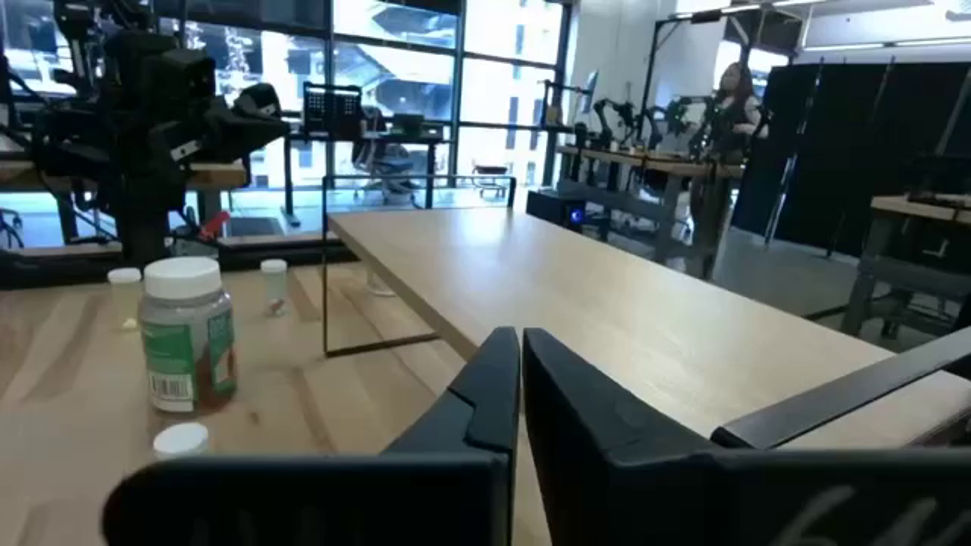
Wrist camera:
length the green-labelled bottle please
At its longest, the green-labelled bottle measures roughly 4.5 inches.

Estimate the real-world distance between the green-labelled bottle near (187,348) and the shelf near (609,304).
The estimated distance from the shelf to the green-labelled bottle is 12.0 inches.

